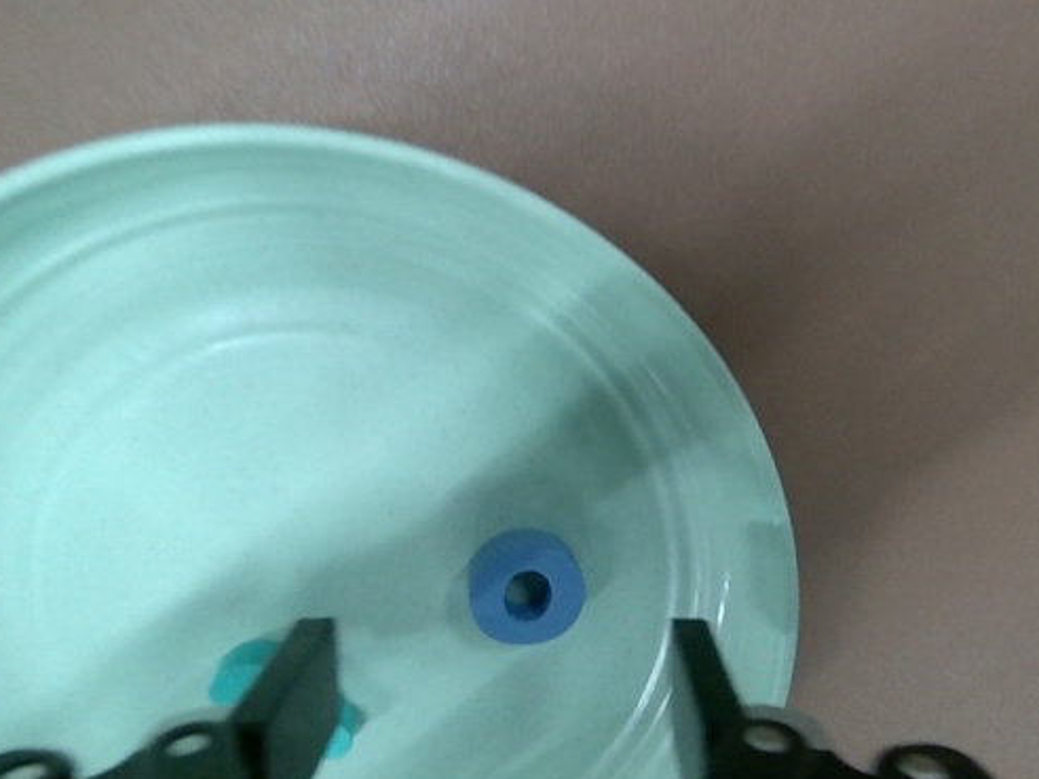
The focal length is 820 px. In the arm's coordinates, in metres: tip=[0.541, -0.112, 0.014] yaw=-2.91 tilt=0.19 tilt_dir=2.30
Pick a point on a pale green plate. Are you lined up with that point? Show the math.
Pale green plate: pixel (216, 387)
Where the gripper would land: (500, 627)
Gap right in the picture ~ -0.054 m
Gap up in the picture ~ 0.055 m
Picture right, in the arm's axes = (cos(yaw), sin(yaw)) = (cos(-2.91), sin(-2.91)) = (-0.973, -0.230)
Picture up, in the arm's axes = (-sin(yaw), cos(yaw)) = (0.230, -0.973)
Move = gap right * picture right + gap up * picture up = -0.054 * (-0.973, -0.230) + 0.055 * (0.230, -0.973) = (0.065, -0.041) m
New position = tip + move = (0.541, -0.112) + (0.065, -0.041) = (0.606, -0.153) m
Distance to move = sqrt(0.065**2 + (-0.041)**2) = 0.077 m
Lined up (within 0.02 m)? 0.077 >= 0.02, so no
